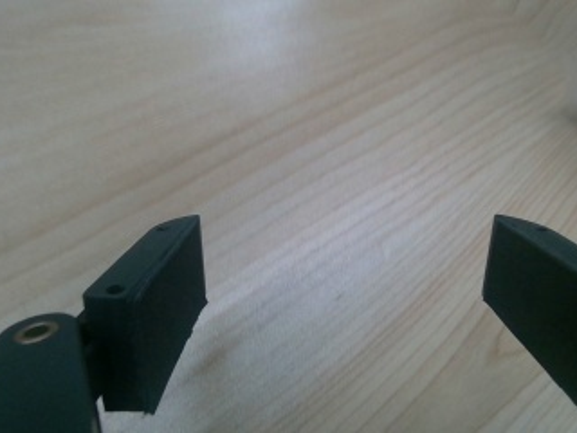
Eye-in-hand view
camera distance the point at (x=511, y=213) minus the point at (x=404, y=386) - 37 millimetres
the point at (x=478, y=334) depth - 142 millimetres
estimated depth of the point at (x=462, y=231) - 163 millimetres
